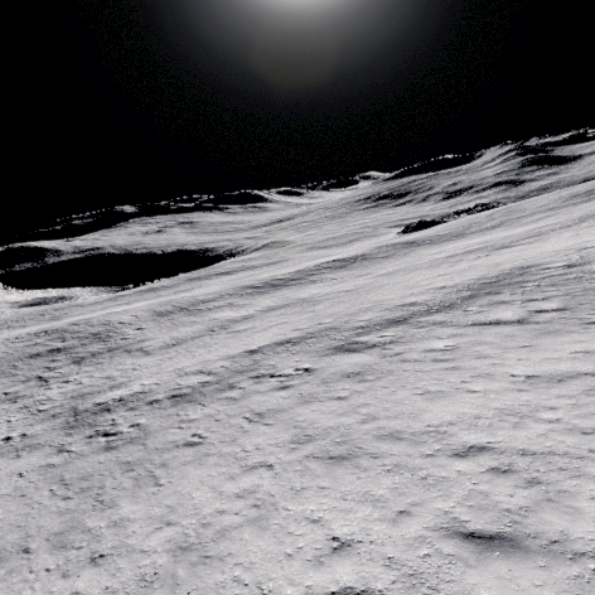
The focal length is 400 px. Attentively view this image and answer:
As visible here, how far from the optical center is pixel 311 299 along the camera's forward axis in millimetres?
37523

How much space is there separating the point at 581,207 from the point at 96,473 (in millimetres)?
54133

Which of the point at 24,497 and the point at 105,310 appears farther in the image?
the point at 105,310

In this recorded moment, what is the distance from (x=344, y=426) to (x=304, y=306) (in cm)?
2271

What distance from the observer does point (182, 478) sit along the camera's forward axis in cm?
1140

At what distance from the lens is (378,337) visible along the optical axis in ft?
64.6

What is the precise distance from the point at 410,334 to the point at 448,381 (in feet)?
18.7

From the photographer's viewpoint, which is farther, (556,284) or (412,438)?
(556,284)

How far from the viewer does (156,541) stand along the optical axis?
8.89 meters

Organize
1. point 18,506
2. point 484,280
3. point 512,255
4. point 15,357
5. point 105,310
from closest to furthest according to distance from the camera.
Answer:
point 18,506, point 484,280, point 512,255, point 15,357, point 105,310

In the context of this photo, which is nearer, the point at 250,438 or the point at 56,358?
the point at 250,438

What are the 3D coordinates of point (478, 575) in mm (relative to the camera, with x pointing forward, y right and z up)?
(6178, 2833, -4386)

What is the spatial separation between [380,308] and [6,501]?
811 inches

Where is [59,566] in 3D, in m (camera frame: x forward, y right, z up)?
(8.91, -5.63, -6.39)

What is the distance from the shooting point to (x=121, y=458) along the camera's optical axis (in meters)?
13.9

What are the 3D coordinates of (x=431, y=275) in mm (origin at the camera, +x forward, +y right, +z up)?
(32112, 10409, 1562)

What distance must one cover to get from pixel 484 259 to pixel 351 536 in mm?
29713

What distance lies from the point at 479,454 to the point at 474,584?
3.51 meters

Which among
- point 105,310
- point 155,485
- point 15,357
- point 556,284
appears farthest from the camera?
point 105,310

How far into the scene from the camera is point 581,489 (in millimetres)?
7438

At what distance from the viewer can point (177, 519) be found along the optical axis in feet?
31.2

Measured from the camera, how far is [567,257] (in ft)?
83.6

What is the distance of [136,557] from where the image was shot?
8.52 meters
